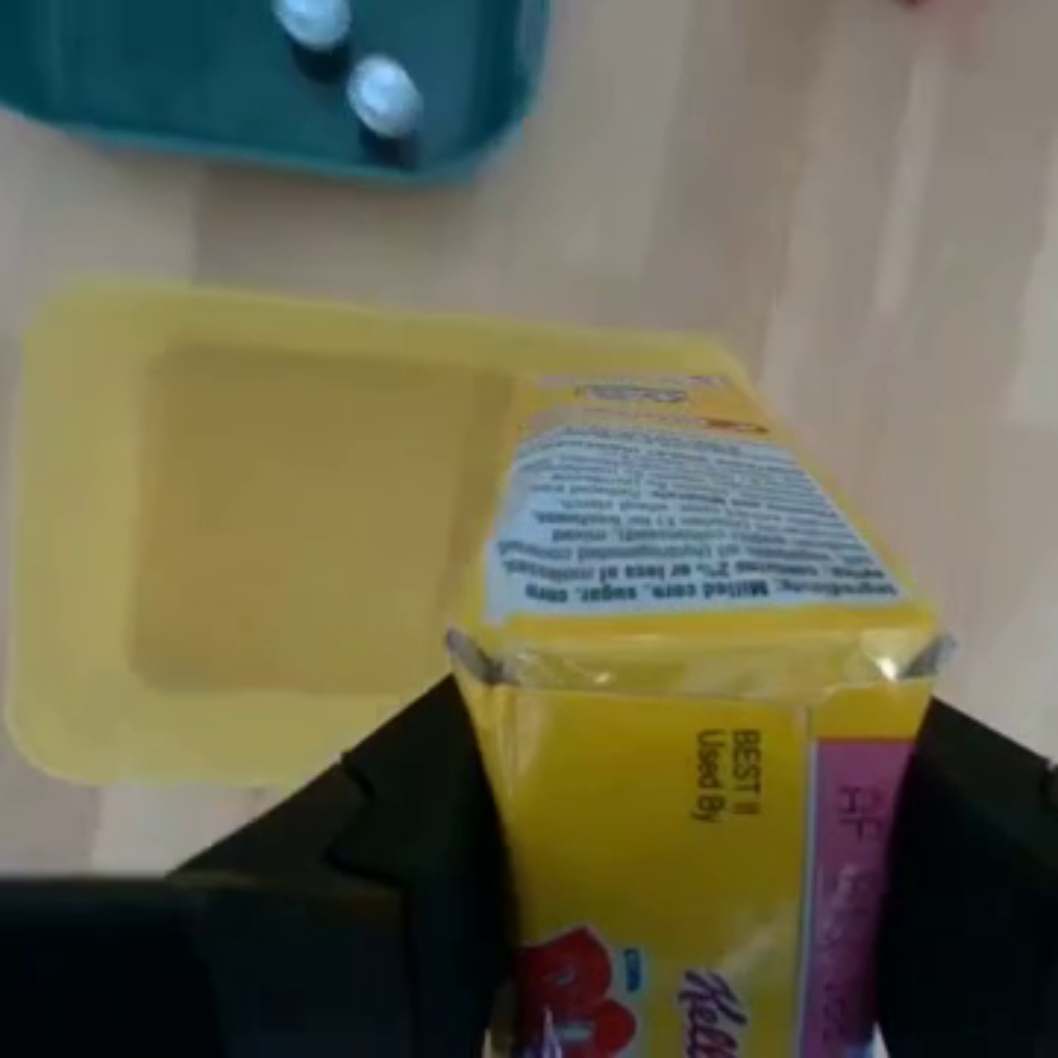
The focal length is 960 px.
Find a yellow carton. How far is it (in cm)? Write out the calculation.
Pixel: (695, 636)
Opposite edges: (474, 715), (921, 715)
Size in the image = 921 - 474 = 447 px
Physical size: about 3.5 cm
Depth = focal length * physical size / size in the image = 960 * 3.5 / 447 = 7.5 cm
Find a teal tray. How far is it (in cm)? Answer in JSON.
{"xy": [160, 74], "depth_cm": 28.8}
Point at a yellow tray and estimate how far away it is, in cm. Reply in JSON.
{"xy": [257, 430], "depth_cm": 30.2}
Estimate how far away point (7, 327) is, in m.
0.288
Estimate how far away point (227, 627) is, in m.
0.305
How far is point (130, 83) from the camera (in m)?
0.287
